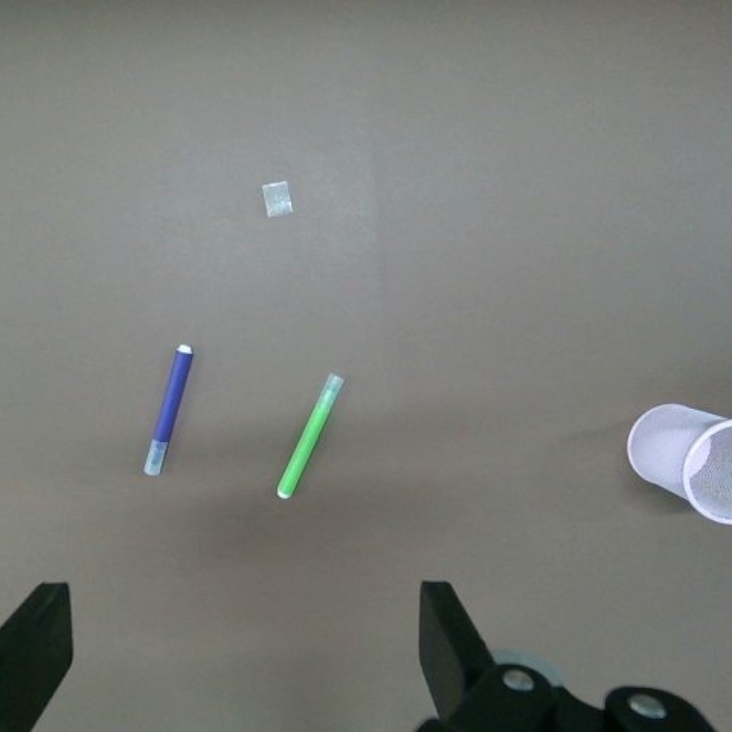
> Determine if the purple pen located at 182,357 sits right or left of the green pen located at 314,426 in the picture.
left
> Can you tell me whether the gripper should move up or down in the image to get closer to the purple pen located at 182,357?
up
